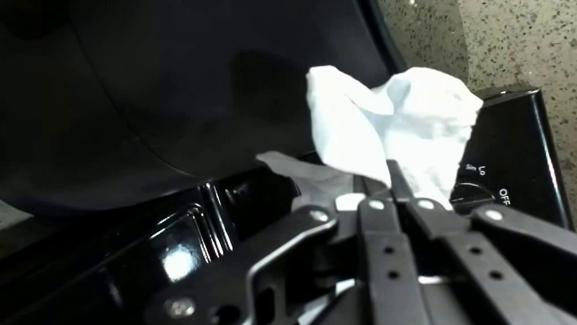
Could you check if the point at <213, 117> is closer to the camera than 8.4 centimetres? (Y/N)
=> N
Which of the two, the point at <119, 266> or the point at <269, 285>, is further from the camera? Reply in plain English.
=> From the camera's viewpoint, the farther of the point at <119, 266> and the point at <269, 285> is the point at <119, 266>.
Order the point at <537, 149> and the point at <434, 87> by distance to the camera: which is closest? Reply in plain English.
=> Between the point at <537, 149> and the point at <434, 87>, the one that comes first in depth is the point at <434, 87>.
